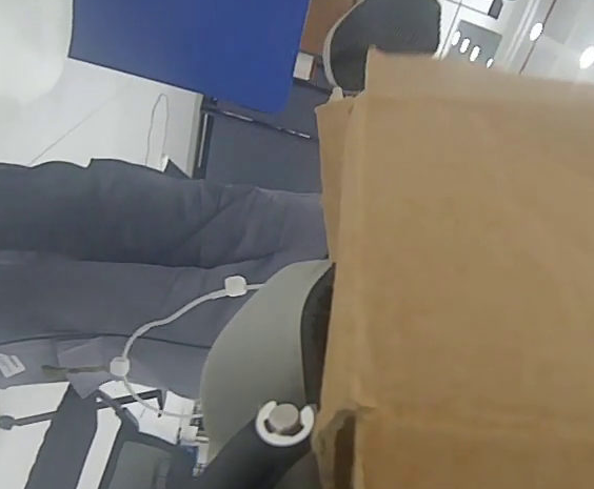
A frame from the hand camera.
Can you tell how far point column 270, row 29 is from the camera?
Approx. 0.562 m
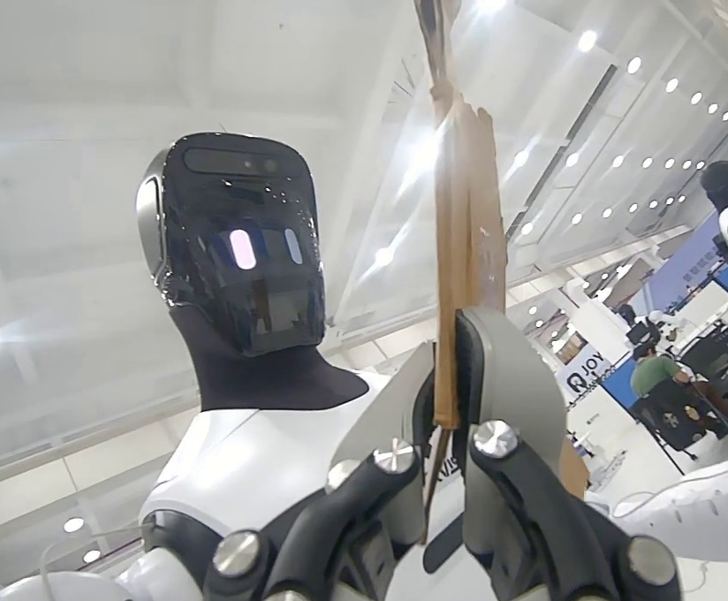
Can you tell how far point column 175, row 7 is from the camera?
Approx. 3.634 m
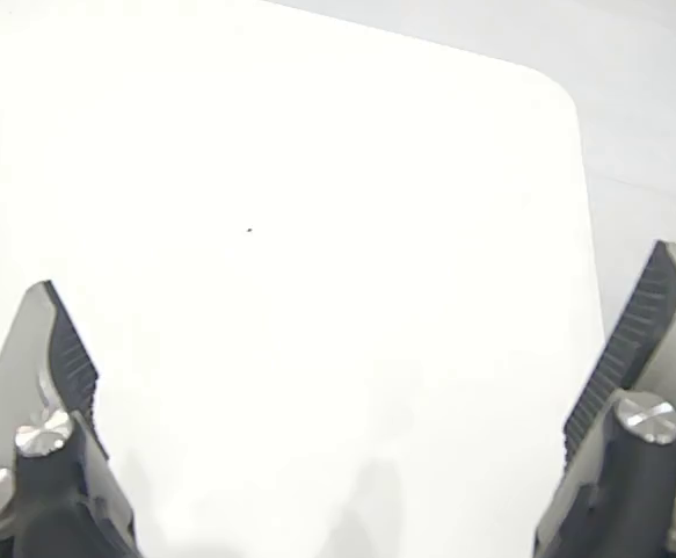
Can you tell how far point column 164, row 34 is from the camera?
Approx. 0.446 m
